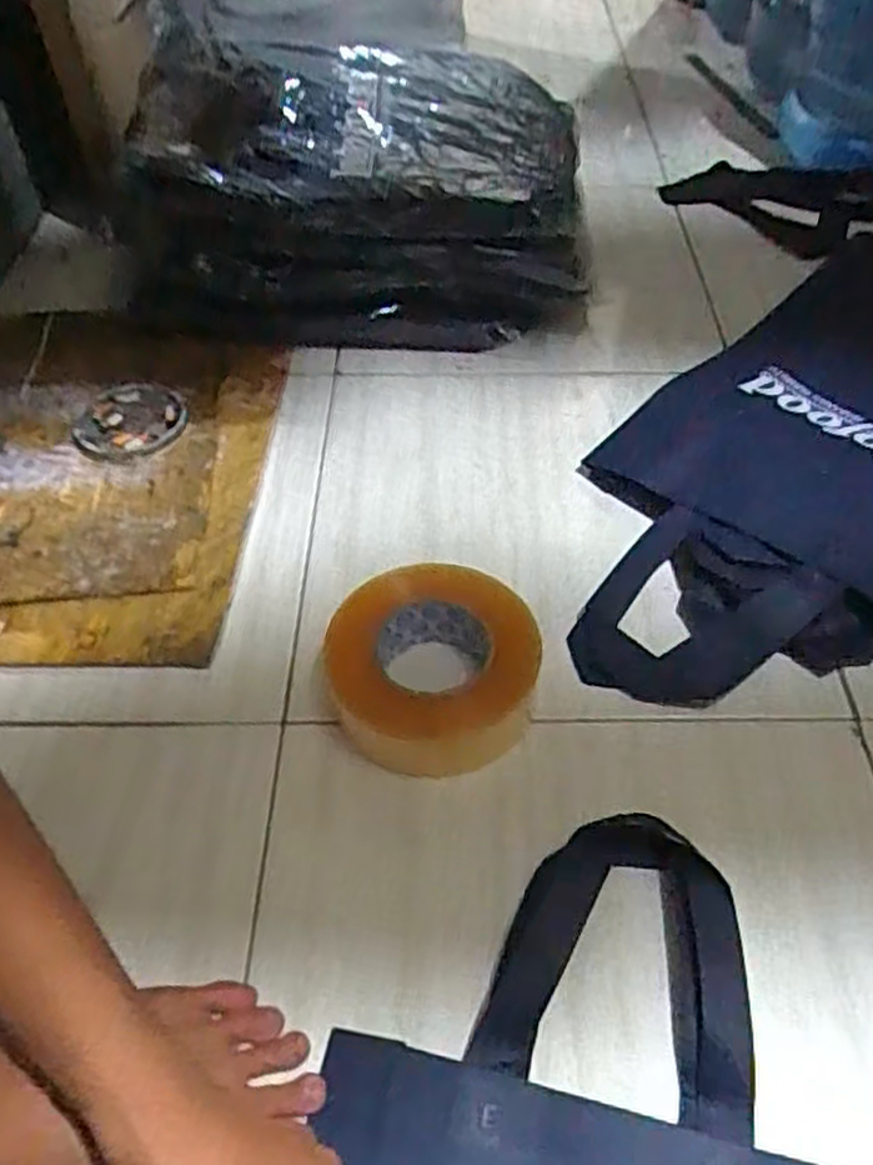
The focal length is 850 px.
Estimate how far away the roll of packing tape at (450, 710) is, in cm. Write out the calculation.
Opposite edges: (320, 661), (541, 661)
True size ≈ 15.3 cm
Apparent size = 541 - 320 = 221 px
Distance from the camera = focal length · true size / apparent size = 850 · 15.3 / 221 = 58.8 cm
